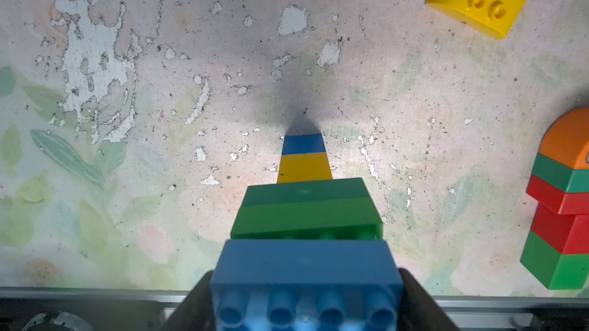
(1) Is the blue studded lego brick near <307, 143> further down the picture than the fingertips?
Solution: no
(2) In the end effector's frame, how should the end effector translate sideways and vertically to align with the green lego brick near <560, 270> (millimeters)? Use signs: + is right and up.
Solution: +224, -115
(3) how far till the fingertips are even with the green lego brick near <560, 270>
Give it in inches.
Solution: 3.3
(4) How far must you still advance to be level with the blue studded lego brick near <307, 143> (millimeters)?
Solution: 107
